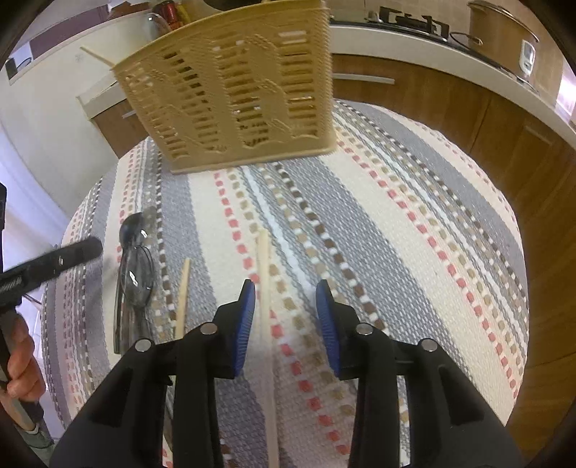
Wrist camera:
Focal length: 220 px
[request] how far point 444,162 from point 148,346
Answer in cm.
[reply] 26.6 cm
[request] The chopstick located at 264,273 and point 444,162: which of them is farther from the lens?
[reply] Point 444,162
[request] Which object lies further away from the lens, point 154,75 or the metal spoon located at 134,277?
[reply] The metal spoon located at 134,277
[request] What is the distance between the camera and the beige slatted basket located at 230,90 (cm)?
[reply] 14.0 cm
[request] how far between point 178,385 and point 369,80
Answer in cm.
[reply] 43.0 cm
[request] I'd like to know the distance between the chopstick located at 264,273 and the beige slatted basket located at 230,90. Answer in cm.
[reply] 14.0 cm
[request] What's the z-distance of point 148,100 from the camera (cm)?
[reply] 13.9 cm
